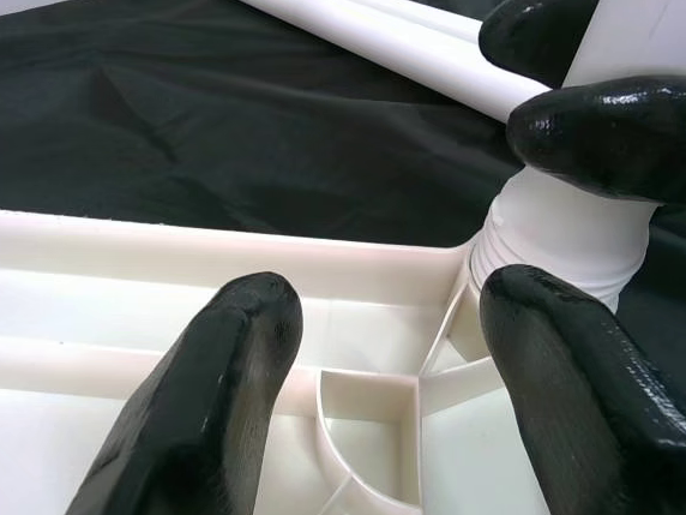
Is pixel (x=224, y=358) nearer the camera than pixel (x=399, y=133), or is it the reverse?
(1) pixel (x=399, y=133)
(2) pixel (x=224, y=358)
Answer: 2
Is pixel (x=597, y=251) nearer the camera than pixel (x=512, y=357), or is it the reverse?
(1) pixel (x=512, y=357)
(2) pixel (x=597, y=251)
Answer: 1
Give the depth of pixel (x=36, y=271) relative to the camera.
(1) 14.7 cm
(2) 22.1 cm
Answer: 2
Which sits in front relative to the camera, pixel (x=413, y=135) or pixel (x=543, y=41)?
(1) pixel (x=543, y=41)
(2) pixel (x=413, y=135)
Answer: 1
